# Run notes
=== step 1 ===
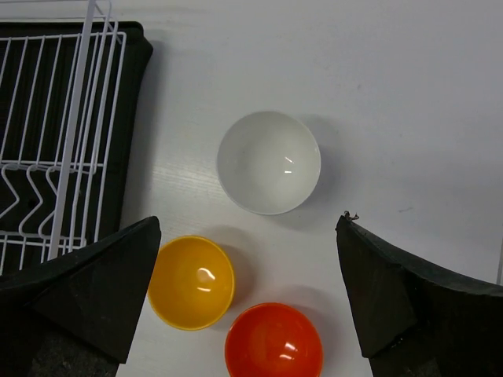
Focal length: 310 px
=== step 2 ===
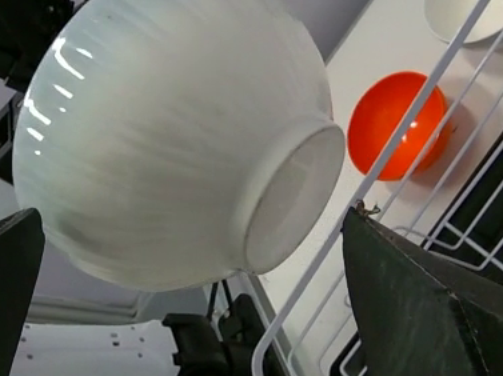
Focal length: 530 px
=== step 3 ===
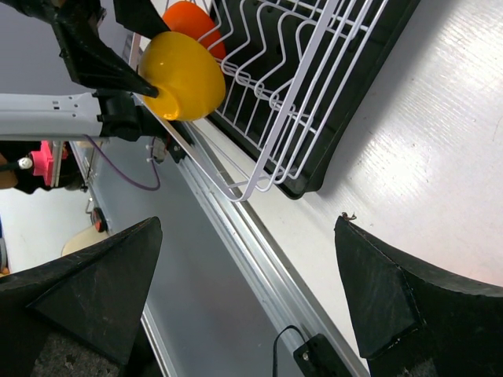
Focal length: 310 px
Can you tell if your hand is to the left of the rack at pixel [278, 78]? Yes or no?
Yes
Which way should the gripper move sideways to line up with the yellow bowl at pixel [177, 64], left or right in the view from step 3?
left
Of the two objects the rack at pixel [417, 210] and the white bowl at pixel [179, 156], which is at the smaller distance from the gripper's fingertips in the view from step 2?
white bowl
